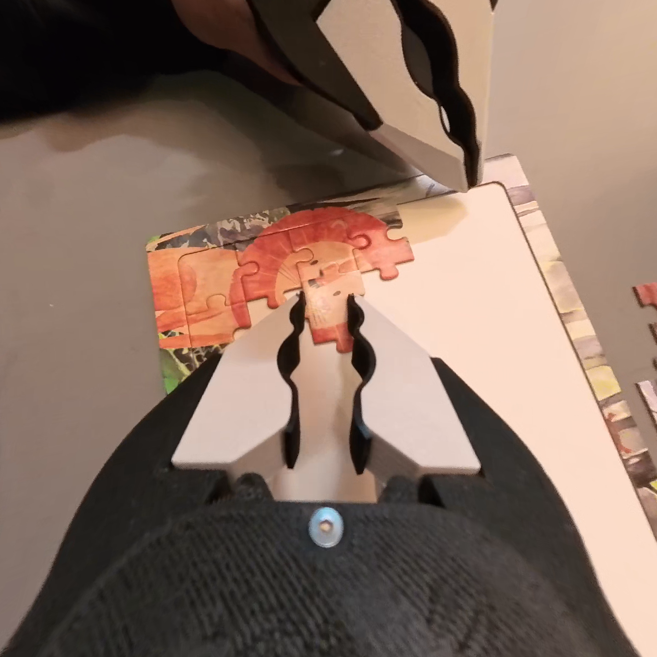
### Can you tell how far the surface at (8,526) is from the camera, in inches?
about 5.4 inches

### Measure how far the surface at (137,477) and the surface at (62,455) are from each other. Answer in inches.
about 4.9 inches

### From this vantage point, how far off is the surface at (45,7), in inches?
about 5.6 inches

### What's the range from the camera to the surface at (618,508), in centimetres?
about 13.6 centimetres

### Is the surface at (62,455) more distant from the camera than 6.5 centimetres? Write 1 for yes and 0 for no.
1

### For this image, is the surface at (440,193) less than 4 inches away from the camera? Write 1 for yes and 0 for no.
0

